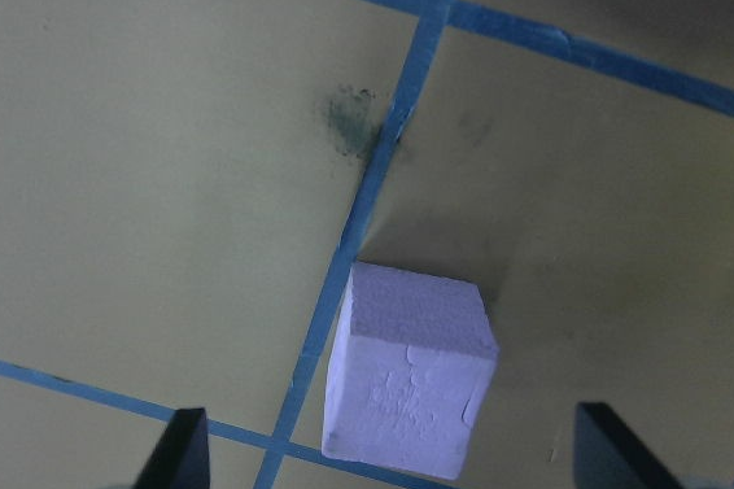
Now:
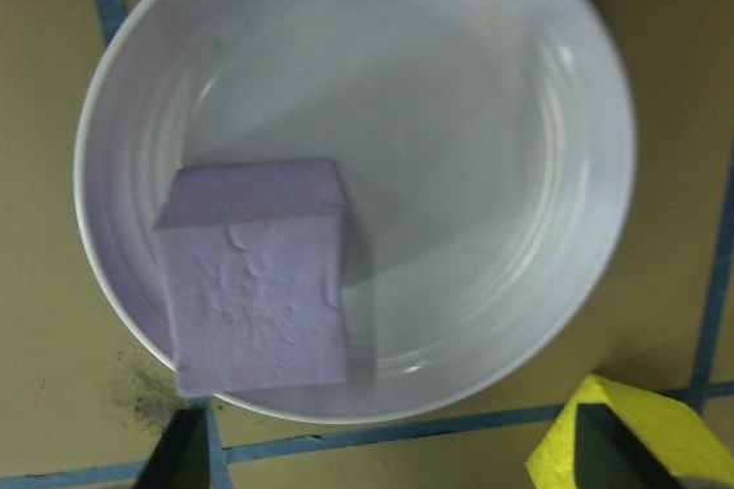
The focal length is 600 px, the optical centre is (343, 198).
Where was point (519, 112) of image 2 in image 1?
out of view
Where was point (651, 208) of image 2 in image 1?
out of view
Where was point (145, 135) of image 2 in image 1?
out of view
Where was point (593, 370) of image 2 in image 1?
out of view
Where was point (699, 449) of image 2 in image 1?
out of view
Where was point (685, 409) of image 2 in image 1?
out of view
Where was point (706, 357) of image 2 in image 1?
out of view
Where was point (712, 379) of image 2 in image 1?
out of view
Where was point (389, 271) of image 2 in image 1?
out of view
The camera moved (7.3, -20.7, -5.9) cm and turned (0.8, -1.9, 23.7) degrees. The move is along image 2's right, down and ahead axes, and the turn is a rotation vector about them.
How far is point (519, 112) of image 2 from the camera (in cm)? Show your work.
Match in image 1: out of view, so can't triangulate
Depth by eye: about 22.9 cm
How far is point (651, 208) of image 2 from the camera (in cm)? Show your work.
Match in image 1: out of view, so can't triangulate
Depth by eye: about 25.5 cm
